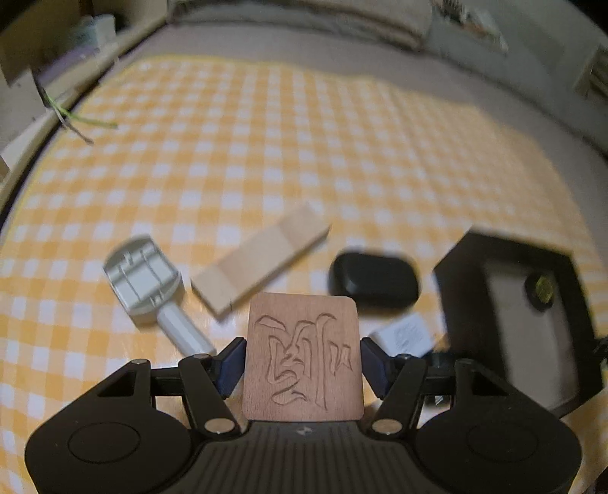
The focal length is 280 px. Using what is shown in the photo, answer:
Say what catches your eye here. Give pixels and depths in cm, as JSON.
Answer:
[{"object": "tile", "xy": [301, 357], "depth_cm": 12.2}]

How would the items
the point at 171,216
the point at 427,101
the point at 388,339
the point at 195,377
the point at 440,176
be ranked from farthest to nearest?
1. the point at 427,101
2. the point at 440,176
3. the point at 171,216
4. the point at 388,339
5. the point at 195,377

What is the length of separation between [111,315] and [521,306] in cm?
42.4

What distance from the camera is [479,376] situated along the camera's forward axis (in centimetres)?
7.9

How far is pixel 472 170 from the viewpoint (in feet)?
1.222

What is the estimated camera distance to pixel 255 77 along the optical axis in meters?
0.376

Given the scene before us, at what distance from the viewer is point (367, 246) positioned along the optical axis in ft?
0.890

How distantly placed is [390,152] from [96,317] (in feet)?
1.274

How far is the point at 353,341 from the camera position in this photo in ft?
0.419

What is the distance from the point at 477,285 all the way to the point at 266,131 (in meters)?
0.291

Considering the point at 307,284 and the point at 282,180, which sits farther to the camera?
the point at 282,180

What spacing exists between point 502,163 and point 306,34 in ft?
1.882

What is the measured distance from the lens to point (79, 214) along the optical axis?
0.210 meters

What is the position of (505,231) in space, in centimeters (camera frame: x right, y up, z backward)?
(28.6, 6.4, -32.2)

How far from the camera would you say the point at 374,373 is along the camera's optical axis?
0.360 ft

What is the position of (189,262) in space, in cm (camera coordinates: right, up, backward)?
(-9.3, 1.2, -21.9)

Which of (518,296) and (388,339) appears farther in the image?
(518,296)

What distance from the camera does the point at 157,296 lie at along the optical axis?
0.180 meters
